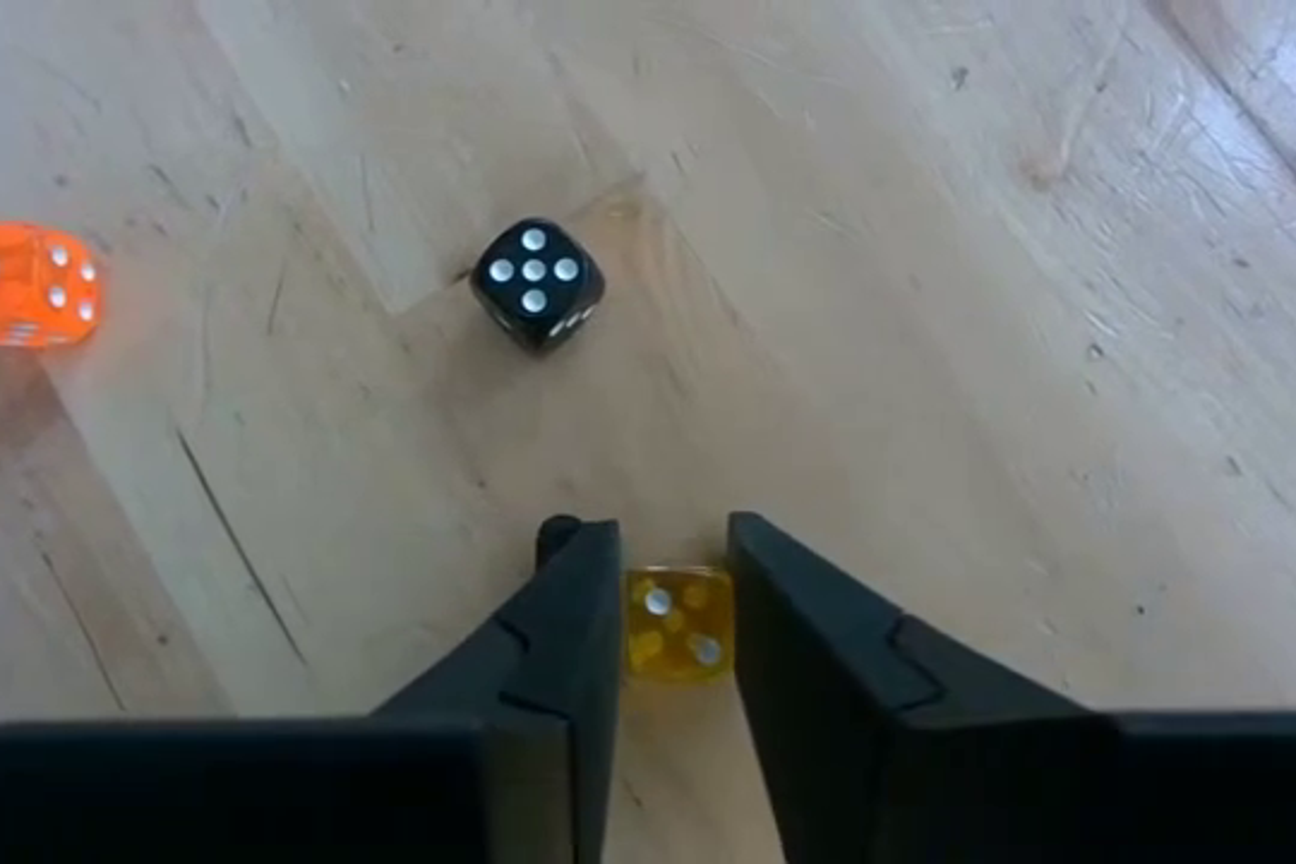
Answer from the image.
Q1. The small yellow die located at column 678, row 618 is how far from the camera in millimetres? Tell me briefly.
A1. The camera is 106 mm from the small yellow die located at column 678, row 618.

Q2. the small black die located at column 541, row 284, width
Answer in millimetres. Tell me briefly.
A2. Looks like 16 mm.

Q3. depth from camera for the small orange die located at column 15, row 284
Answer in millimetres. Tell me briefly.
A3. It's roughly 103 mm from the lens.

